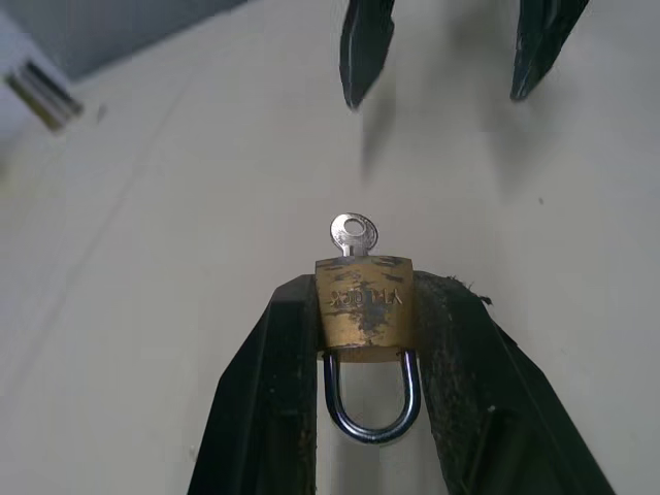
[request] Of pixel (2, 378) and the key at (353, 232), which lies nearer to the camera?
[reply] the key at (353, 232)
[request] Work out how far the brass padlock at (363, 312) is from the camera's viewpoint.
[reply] about 3.3 in
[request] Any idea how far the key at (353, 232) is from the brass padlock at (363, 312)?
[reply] about 1.0 in
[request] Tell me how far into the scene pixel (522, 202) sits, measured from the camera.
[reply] about 6.6 in
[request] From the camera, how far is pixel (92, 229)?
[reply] about 11.3 in
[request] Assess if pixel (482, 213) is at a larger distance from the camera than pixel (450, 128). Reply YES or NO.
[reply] NO
